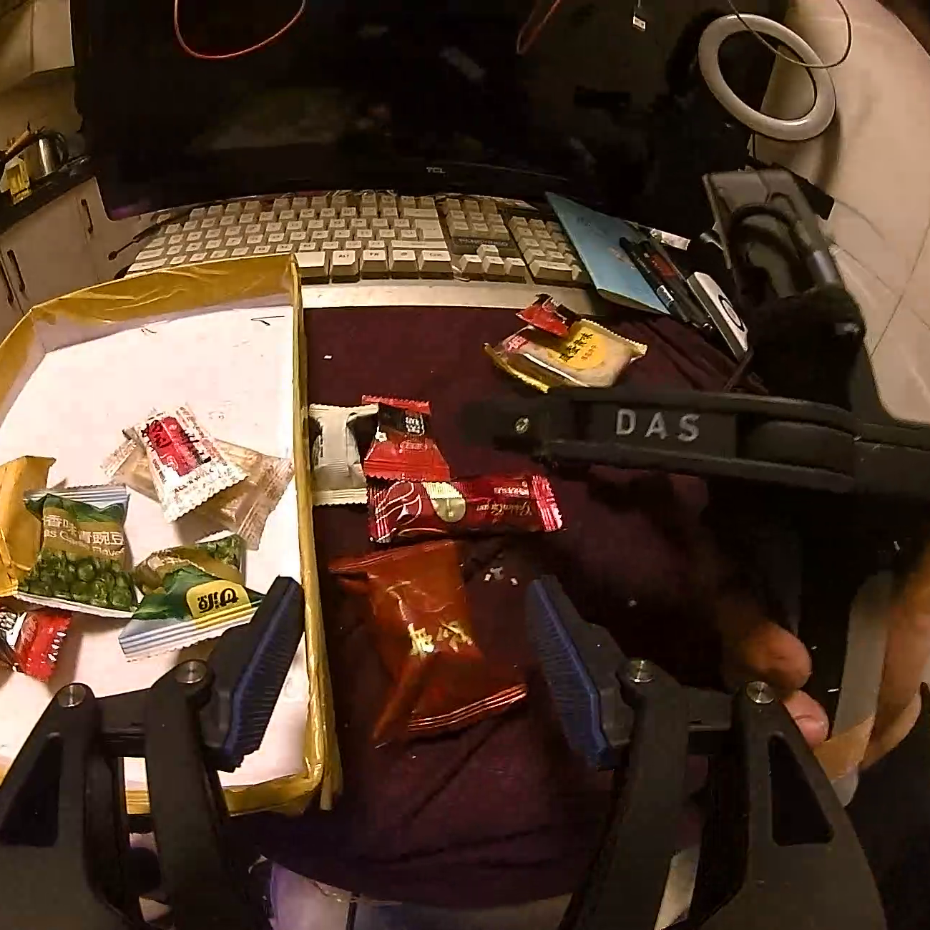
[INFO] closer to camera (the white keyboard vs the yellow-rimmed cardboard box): yellow-rimmed cardboard box
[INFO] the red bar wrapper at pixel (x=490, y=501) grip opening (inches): 0.9
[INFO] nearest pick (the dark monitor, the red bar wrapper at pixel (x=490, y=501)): red bar wrapper
